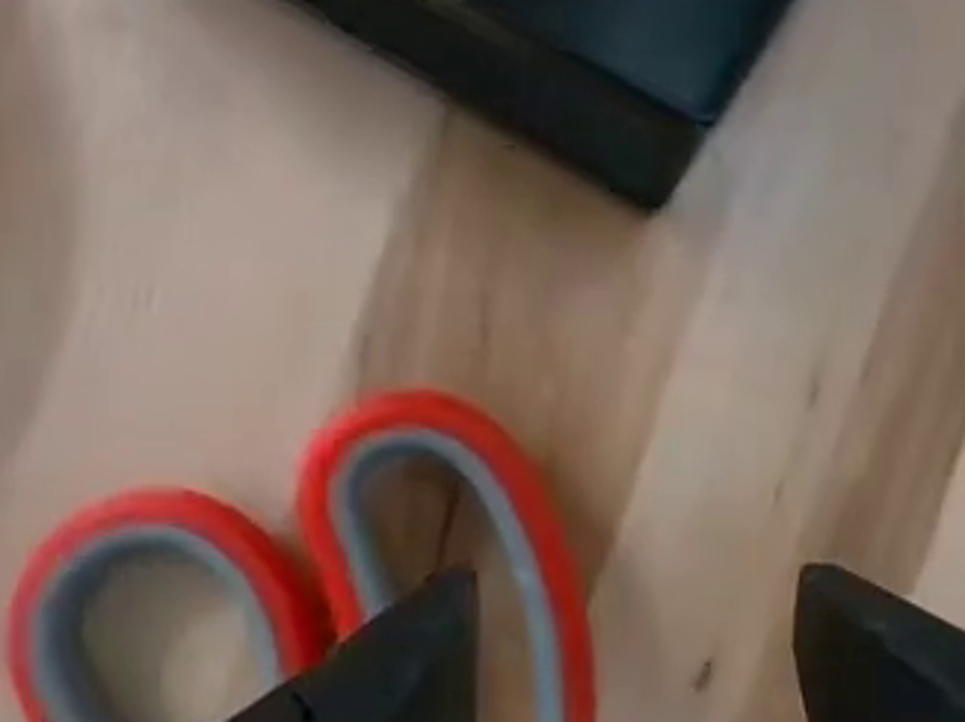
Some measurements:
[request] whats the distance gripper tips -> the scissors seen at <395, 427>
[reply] 4.2 centimeters
